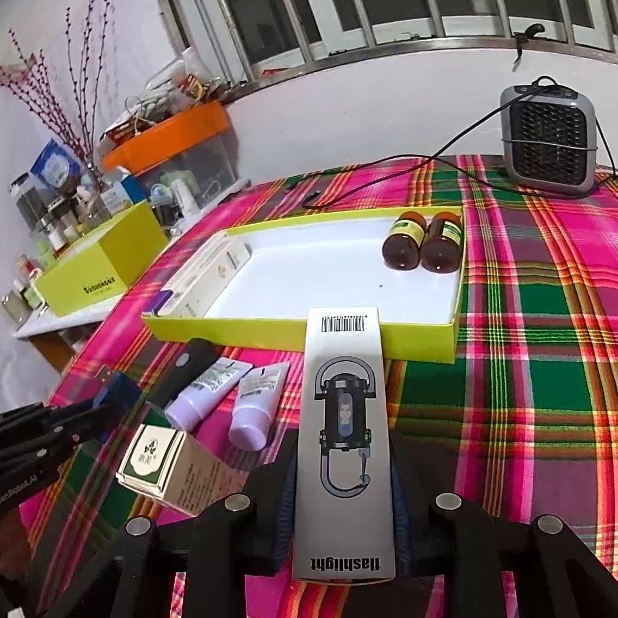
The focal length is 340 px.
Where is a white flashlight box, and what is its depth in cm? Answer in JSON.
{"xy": [344, 527], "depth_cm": 8.9}
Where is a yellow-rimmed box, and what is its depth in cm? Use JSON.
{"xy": [323, 260], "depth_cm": 30.8}
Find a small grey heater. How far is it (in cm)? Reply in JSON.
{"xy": [550, 130], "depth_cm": 26.5}
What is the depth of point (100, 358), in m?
0.325
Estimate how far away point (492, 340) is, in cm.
20.1
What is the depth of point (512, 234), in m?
0.275
